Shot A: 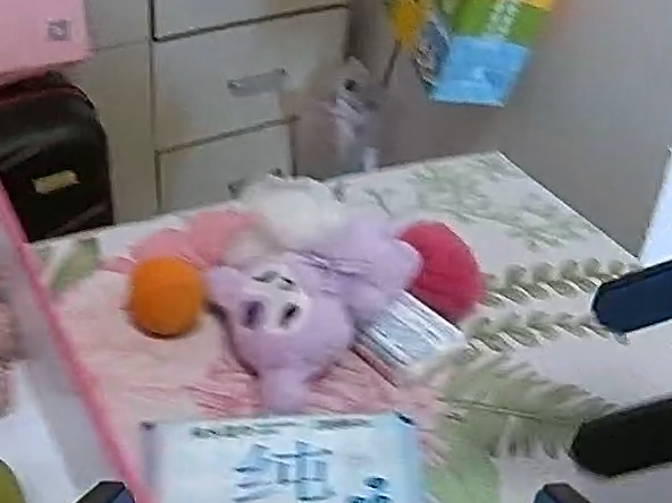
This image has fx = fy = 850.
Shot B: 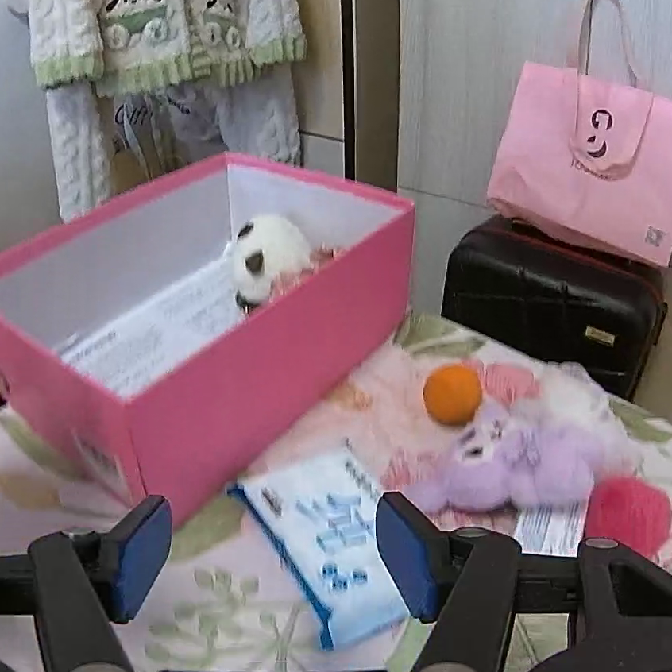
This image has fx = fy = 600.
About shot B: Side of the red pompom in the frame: right.
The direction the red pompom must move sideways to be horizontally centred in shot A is left.
